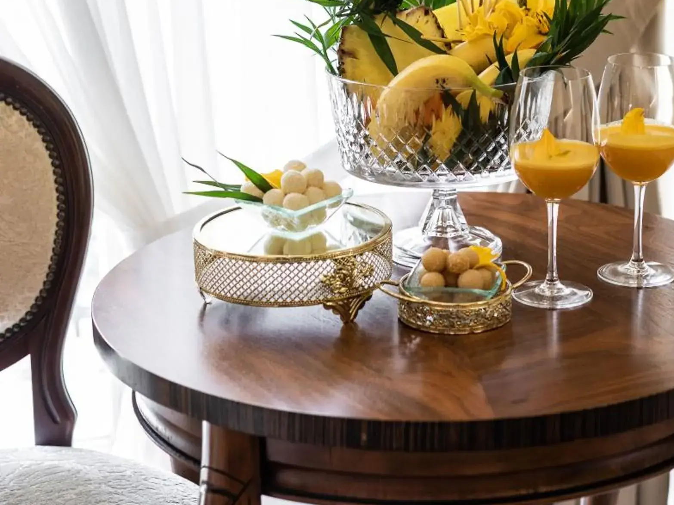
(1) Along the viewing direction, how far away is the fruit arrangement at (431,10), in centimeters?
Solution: 165.5 cm
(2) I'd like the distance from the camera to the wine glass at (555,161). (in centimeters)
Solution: 154.9 cm
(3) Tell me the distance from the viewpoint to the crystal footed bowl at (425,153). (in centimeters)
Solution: 159.3 cm
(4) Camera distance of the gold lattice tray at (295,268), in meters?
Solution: 1.520 m
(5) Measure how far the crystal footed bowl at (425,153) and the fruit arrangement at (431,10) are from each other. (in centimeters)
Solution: 14.1 cm
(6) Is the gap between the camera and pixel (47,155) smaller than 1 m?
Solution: no
